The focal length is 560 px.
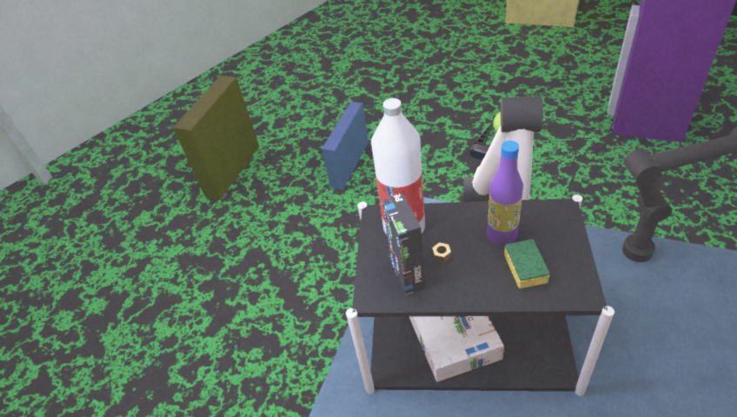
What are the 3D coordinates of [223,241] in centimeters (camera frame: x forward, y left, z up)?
(258.6, 67.4, -15.6)

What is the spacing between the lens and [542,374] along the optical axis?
1221mm

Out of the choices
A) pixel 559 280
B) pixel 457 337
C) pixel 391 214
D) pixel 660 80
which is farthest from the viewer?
pixel 660 80

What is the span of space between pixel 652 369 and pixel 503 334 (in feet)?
1.054

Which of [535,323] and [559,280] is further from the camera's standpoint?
[535,323]

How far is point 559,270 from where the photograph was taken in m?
1.046

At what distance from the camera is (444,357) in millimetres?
1211

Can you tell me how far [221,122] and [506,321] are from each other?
1.835 meters

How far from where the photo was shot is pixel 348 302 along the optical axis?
227.1 centimetres

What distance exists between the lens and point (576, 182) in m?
2.594

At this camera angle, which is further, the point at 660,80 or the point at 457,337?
the point at 660,80

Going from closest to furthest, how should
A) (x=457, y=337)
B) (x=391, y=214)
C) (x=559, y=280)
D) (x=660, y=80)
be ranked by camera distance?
(x=391, y=214), (x=559, y=280), (x=457, y=337), (x=660, y=80)

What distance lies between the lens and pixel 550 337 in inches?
50.41

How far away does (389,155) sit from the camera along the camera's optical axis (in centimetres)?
97.5

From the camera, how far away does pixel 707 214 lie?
237.6 cm

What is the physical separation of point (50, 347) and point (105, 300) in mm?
272

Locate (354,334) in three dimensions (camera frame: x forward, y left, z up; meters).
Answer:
(1.071, 0.028, -0.244)

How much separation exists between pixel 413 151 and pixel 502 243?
27.9 centimetres

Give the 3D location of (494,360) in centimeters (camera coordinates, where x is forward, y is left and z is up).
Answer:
(125.0, -28.5, -34.3)

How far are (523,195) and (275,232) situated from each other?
1521 millimetres

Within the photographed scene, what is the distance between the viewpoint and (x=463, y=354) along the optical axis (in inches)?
47.65

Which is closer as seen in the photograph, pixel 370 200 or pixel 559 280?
pixel 559 280

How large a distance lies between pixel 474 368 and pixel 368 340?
0.857 feet
